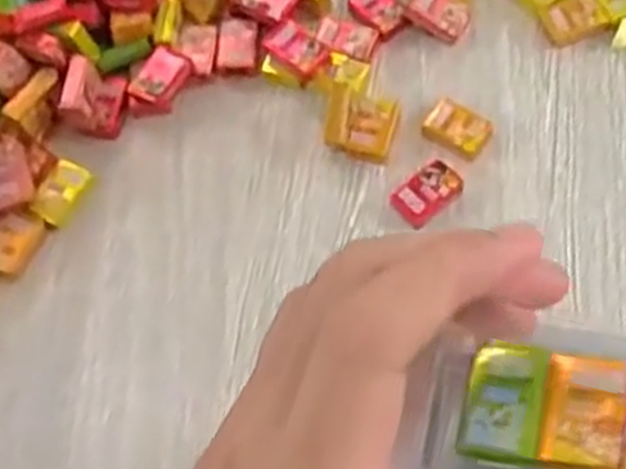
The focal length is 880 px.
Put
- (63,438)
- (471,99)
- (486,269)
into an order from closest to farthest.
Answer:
(486,269)
(63,438)
(471,99)

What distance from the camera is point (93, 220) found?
371 millimetres

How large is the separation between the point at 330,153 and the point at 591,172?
0.11 meters

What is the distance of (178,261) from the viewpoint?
0.36 meters

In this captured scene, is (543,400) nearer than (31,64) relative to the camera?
Yes

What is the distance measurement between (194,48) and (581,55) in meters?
0.17

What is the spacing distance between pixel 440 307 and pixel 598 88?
22.9cm

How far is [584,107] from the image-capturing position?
36.3cm

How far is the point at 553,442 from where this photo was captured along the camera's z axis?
7.17 inches

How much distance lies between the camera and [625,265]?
0.33 meters

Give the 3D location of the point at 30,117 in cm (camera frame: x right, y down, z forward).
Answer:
(-11.7, -4.9, 37.4)

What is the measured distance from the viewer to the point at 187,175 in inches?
14.75

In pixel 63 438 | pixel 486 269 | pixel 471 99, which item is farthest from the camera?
pixel 471 99

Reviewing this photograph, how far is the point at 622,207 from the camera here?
1.121 feet

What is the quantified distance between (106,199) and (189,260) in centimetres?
4.8

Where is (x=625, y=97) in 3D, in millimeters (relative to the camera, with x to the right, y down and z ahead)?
(132, -58, 362)

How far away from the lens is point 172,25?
0.39 m

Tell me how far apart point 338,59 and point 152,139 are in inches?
3.45

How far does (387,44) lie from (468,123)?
0.06 m

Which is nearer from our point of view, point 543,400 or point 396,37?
point 543,400

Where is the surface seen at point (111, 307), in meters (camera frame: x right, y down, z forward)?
(-0.079, 0.029, 0.353)

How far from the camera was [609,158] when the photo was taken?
1.155 feet

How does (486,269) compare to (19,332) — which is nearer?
(486,269)
